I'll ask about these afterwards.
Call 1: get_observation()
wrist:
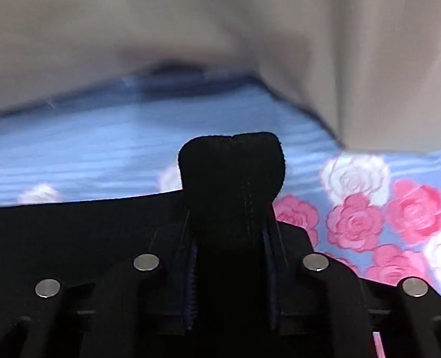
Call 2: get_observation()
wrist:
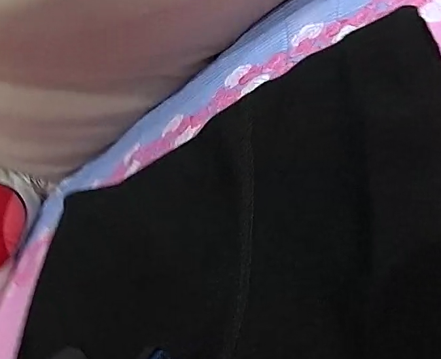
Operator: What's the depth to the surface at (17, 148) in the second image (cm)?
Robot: 67.6
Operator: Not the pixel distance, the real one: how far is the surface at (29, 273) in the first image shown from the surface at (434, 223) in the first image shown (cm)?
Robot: 21.2
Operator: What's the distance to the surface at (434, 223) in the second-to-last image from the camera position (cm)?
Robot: 14.1
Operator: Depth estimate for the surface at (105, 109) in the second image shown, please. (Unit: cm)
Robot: 58.5
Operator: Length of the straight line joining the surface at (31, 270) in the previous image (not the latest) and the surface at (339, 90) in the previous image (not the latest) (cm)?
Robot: 19.0
